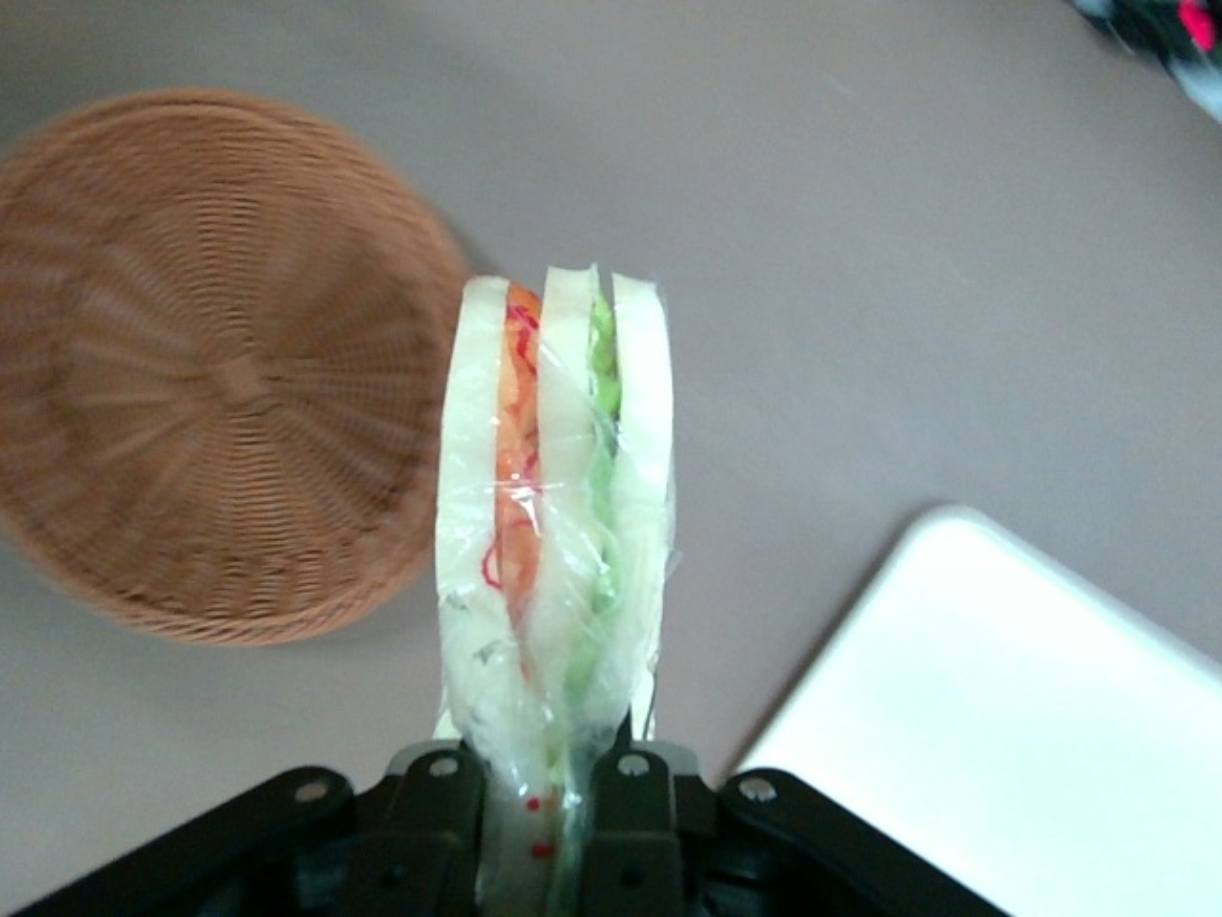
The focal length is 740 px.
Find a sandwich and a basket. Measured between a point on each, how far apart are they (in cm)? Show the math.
Sandwich: at (554, 553), depth ≈ 12.6 cm
Basket: at (201, 363), depth ≈ 43.0 cm
Gap in the image plane ≈ 24.4 cm
Depth gap = 43.0 − 12.6 = 30.4 cm
Distance = √(gap in the image plane² + depth gap²) = √(24.4² + 30.4²) = 39.0 cm
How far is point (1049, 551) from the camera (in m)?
0.47
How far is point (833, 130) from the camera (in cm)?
42.4
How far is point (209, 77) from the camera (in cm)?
41.4
